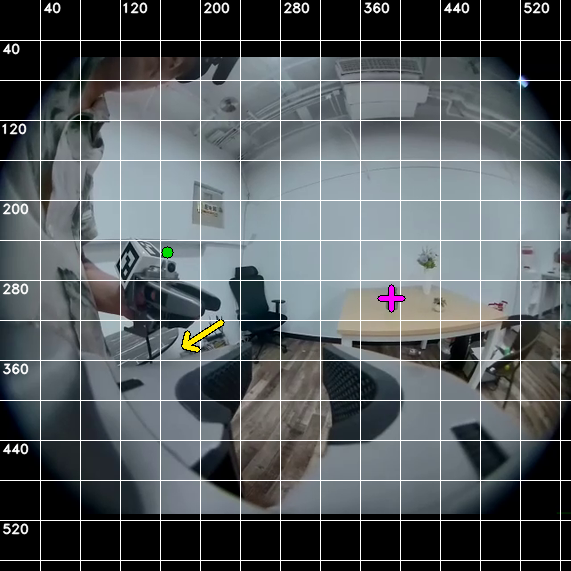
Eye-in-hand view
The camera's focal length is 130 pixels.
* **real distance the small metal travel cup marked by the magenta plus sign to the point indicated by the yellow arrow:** 2.0 m
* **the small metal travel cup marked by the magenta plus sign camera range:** 0.7 m
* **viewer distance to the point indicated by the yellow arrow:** 1.3 m
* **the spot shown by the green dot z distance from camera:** 1.2 m
